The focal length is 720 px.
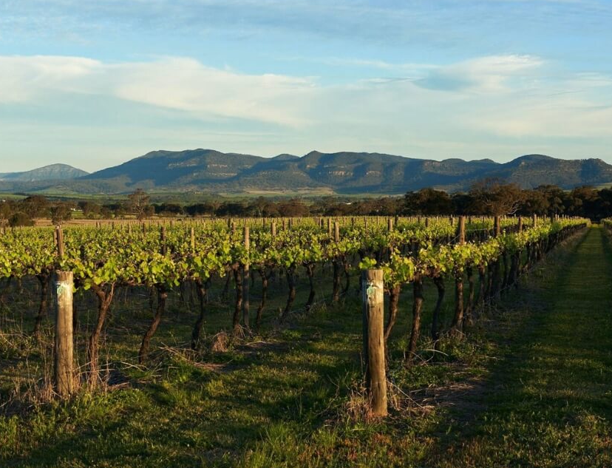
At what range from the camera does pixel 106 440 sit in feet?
25.2

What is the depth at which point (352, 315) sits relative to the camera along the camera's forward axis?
56.7ft

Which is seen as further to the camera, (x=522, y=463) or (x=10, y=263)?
(x=10, y=263)

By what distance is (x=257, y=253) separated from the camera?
623 inches

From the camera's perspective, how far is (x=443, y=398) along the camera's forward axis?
9.36 meters

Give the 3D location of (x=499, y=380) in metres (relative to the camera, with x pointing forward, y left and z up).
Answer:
(10.32, -2.79, -2.11)

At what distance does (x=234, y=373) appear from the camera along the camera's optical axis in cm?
1089

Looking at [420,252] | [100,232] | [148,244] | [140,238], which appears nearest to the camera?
[420,252]

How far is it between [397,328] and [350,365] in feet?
15.2

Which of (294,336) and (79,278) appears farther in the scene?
(294,336)

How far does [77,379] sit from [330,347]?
4996 mm

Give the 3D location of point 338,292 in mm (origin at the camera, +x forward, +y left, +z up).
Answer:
(22276, -1006, -1805)

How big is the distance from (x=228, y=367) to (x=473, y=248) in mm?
6846

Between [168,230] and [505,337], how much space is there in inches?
1101

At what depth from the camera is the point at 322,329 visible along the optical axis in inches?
604

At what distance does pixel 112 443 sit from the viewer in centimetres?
757

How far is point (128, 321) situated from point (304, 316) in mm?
4216

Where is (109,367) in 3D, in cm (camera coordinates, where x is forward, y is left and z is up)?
(1114, 297, -202)

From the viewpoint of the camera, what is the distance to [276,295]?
2322cm

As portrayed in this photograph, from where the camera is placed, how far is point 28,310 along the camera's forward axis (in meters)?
19.4

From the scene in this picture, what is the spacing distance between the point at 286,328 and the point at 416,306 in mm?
4148

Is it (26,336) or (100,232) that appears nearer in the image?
(26,336)

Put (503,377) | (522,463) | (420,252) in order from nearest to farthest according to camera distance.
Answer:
(522,463)
(503,377)
(420,252)
